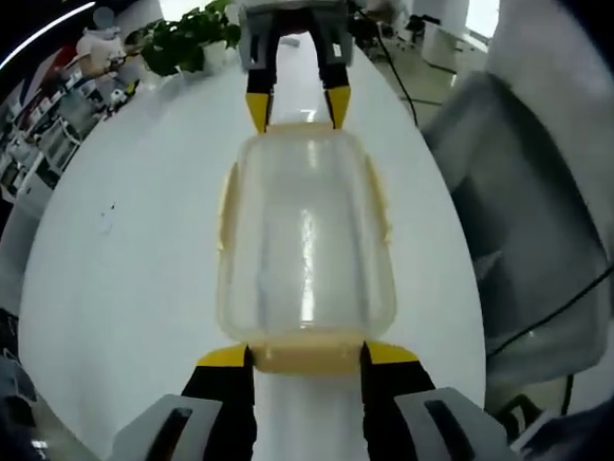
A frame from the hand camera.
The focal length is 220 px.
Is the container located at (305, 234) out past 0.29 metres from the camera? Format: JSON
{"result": false}
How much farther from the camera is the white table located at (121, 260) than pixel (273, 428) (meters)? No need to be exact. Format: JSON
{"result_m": 0.10}
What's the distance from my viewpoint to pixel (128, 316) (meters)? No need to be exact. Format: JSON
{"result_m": 0.22}
